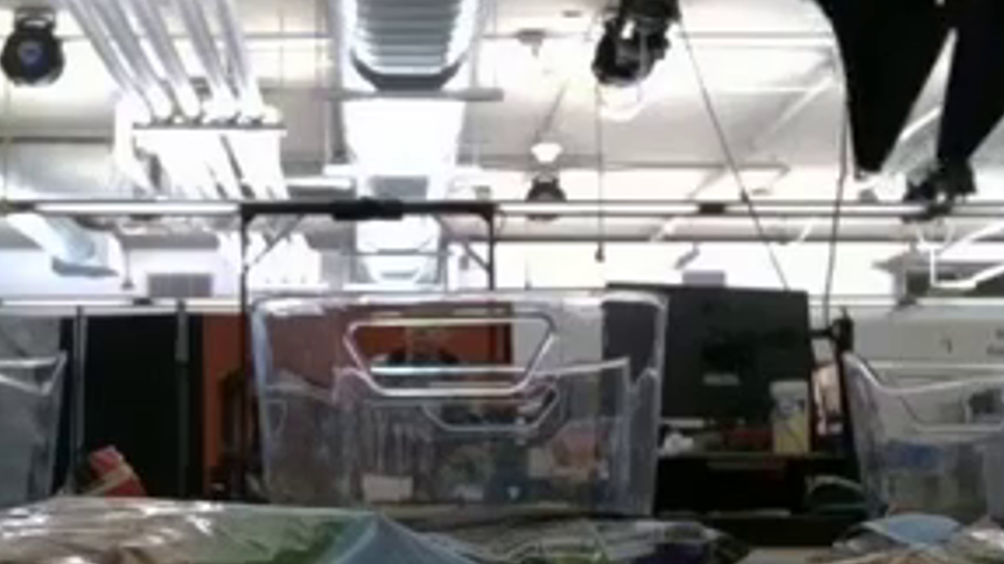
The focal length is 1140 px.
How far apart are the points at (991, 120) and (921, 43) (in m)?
0.072
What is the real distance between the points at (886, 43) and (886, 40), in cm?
0.1
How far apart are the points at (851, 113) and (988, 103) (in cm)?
5.9
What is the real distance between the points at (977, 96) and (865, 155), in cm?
5.8
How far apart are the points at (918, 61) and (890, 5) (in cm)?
2.8
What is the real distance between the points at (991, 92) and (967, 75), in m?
0.015
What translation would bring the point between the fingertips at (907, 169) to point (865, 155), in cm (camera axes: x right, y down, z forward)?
-2.4, -0.3, -1.5
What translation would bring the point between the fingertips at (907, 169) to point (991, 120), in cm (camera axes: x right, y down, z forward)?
3.0, -1.8, -1.0
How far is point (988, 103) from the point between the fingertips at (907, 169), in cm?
3.9
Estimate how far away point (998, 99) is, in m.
0.459
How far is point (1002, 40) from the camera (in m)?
0.459
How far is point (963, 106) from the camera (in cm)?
47.3
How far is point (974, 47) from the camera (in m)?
0.469
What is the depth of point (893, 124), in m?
0.440
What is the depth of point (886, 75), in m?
0.434
